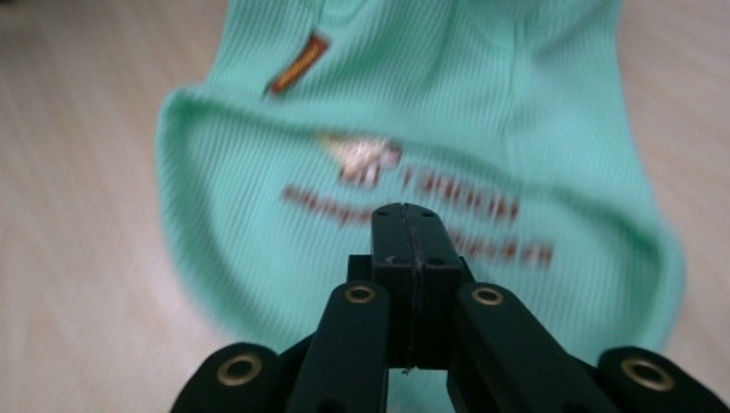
Kindly provide the distance between the green garment near (414, 104) and the spot at pixel (179, 243). Reply in plain English.
Answer:
About 10.8 centimetres.
What's the 3D distance the spot at pixel (706, 62) to the spot at pixel (49, 191)? Reply in plain English.
Answer:
Roughly 28.1 centimetres.
Please tell me the depth of the spot at pixel (49, 191) as seen from the camera. Reply in plain English.
Answer:
Approximately 15.2 centimetres.
For my depth test, please say which of the spot at pixel (577, 320) and the green garment near (414, 104) is the farther object. Reply in plain English.
Answer:
Farther: the green garment near (414, 104)
distance from the spot at pixel (705, 209) to the spot at pixel (190, 71)? Reply in plain English.
Answer:
It's about 21.7 centimetres.
If you stretched a string from the spot at pixel (117, 169) straight to the spot at pixel (577, 320), how long would it be? Reply in plain English.
Answer:
I'd say 17.8 centimetres.
Is the spot at pixel (706, 62) less than 28 centimetres out from the lens? Return a boolean.
Answer:
True
Is the spot at pixel (190, 71) set back farther from the camera than the spot at pixel (705, 209)? Return a boolean.
Answer:
True
